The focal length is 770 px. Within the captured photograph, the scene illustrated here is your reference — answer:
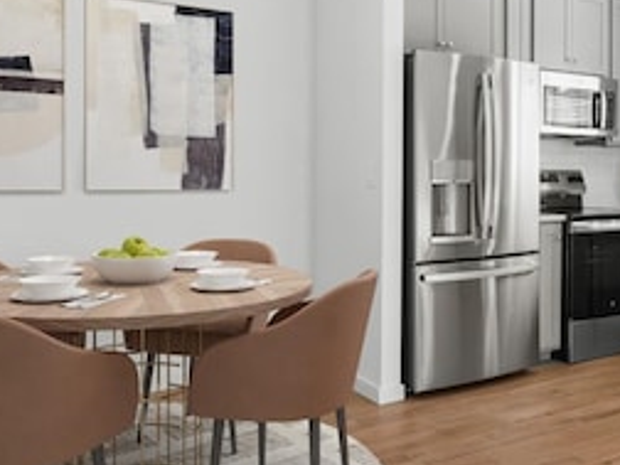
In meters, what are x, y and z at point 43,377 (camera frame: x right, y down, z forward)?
(-0.67, 0.37, 2.00)

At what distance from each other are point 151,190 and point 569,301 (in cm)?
262

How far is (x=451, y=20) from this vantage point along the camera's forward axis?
4556 mm

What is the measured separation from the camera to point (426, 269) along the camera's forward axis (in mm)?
4085

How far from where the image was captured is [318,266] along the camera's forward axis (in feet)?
15.0

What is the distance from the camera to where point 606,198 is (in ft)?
18.6

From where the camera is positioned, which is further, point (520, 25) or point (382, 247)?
point (520, 25)

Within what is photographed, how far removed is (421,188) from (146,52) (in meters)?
1.61

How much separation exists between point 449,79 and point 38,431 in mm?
2810

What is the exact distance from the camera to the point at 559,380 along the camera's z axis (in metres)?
4.36

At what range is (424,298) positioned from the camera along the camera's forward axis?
4071 millimetres

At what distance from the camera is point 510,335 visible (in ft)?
14.2

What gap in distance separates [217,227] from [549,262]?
2.04 meters

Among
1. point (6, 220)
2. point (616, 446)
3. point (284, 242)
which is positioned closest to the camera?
point (616, 446)

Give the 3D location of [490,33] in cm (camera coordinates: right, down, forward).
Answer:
(114, -125, 472)

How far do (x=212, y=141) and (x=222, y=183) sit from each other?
237mm

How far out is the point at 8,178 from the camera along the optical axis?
12.5 ft

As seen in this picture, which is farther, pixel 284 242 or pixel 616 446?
pixel 284 242

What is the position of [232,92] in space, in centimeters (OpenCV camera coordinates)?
(-42, -79, 433)

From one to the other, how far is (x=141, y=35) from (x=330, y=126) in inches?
44.3

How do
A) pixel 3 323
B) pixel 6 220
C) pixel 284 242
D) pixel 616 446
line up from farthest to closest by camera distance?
pixel 284 242 → pixel 6 220 → pixel 616 446 → pixel 3 323

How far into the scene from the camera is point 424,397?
409 centimetres

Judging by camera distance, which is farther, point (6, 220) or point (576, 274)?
point (576, 274)
